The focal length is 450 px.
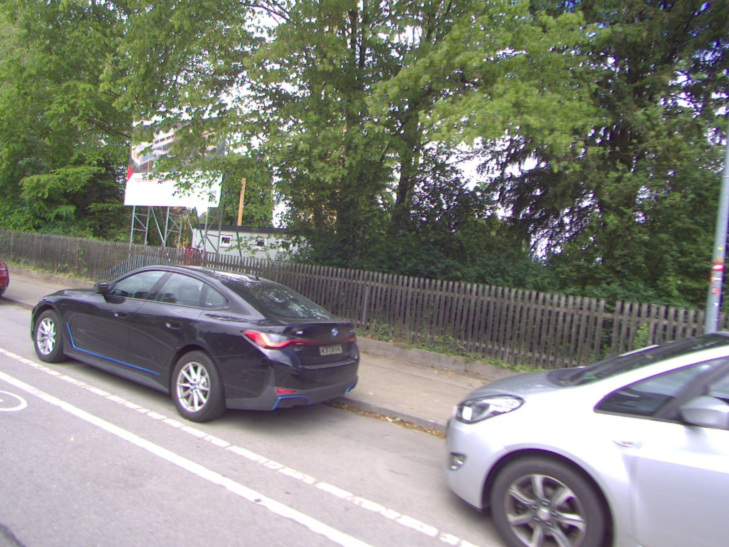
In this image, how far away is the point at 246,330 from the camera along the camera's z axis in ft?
13.8

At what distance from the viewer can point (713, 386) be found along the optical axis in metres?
2.49

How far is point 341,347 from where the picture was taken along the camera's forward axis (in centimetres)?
476

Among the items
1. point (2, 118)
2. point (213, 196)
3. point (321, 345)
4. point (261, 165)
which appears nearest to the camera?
point (321, 345)

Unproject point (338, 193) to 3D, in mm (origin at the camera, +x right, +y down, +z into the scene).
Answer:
(-581, -1720, 10030)

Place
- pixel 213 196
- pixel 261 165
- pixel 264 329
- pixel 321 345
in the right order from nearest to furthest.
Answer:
pixel 264 329
pixel 321 345
pixel 261 165
pixel 213 196

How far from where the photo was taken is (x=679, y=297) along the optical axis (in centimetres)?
677

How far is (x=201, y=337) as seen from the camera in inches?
170

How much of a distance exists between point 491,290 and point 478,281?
1.72m

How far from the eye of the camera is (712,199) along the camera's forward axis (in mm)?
6525

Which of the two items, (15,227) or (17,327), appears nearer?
(17,327)

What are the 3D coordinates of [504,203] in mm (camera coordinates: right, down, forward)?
(3206, -1555, 10507)

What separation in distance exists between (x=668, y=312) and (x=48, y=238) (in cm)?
1743

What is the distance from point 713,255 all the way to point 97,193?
20770 millimetres

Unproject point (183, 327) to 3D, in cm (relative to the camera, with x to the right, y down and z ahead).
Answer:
(-183, 53, 448)

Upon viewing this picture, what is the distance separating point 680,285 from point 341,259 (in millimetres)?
5835

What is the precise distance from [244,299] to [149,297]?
133 cm

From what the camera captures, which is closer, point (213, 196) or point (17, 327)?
point (17, 327)

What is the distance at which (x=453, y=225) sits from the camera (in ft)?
30.9

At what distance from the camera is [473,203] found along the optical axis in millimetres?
8503

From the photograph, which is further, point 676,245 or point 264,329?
point 676,245

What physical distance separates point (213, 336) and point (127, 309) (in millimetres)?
1559

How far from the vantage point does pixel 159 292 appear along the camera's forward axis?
16.4ft
